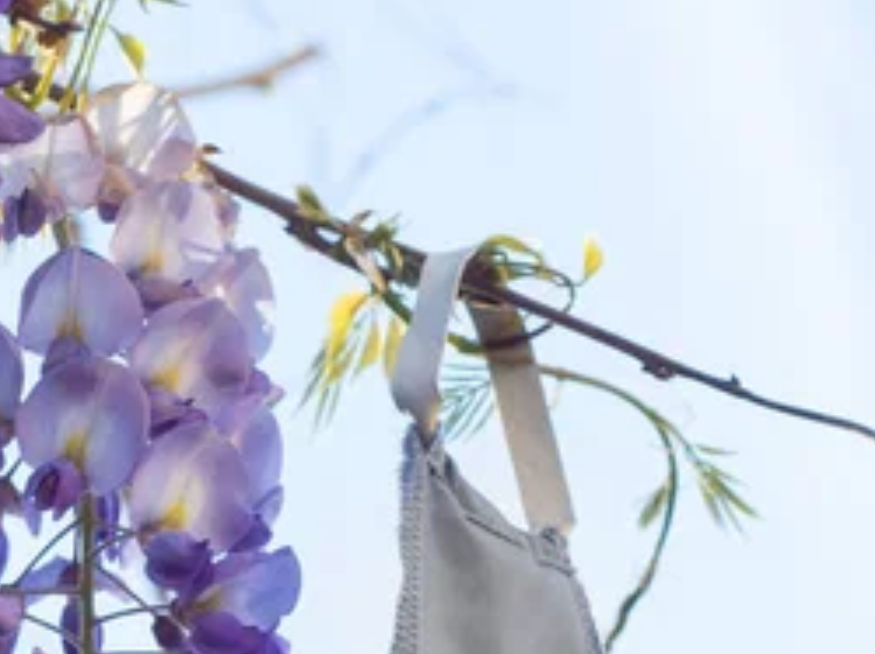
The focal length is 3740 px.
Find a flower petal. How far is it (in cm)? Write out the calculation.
Location: (85, 421)
Edge pixels: (26, 400), (141, 438)
Apparent size = √((141 - 26)² + (438 - 400)²) = 121 px
Actual size ≈ 2.1 cm
Depth = focal length · actual size / apparent size = 3740 · 2.1 / 121 = 64.9 cm
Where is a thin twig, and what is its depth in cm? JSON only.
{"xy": [495, 292], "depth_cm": 79.2}
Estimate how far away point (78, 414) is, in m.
0.638
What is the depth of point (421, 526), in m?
0.774
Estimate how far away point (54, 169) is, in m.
0.684
